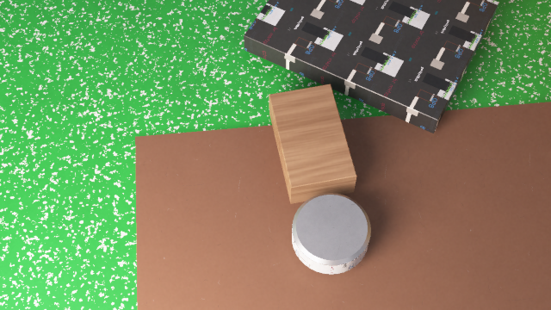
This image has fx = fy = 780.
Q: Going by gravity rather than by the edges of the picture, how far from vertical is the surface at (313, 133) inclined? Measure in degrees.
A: 90
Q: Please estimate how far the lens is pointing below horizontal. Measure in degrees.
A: 61
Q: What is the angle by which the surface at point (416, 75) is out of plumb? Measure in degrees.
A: 90
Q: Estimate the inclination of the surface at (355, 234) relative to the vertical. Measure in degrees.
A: 90
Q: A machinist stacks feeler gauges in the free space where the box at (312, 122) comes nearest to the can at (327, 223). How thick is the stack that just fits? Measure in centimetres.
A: 0.9
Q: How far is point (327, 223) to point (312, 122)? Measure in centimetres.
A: 12.4
